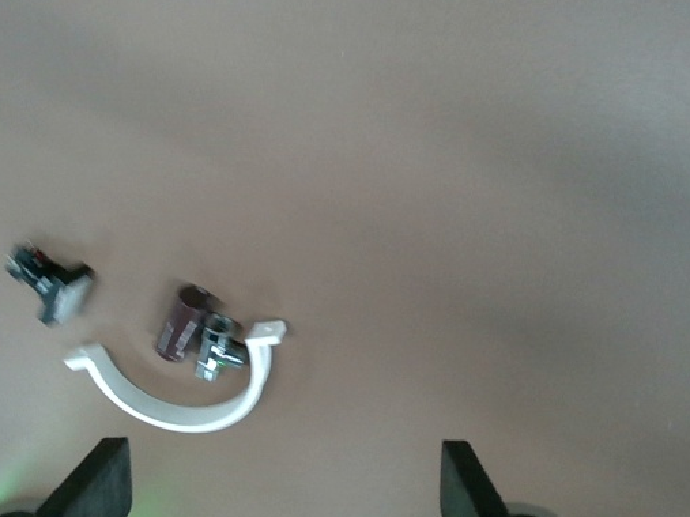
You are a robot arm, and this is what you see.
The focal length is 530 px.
1. Where in the image do you see a brown cylinder, and how far from the camera (in inches)?
(x=184, y=324), 16.0 inches
2. Depth reading at the white curved clip near (x=184, y=412)?
The estimated depth of the white curved clip near (x=184, y=412) from the camera is 18.7 inches.
3. From this vantage point, how far off is the spot at (x=629, y=211)?
The camera sees the spot at (x=629, y=211) at a depth of 14.3 inches.
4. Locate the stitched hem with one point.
I can't find the stitched hem in this picture.
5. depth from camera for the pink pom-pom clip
The camera can't see the pink pom-pom clip from here.
6. Checking: how far is the spot at (x=418, y=27) from my camera right now?
The depth of the spot at (x=418, y=27) is 12.9 inches.
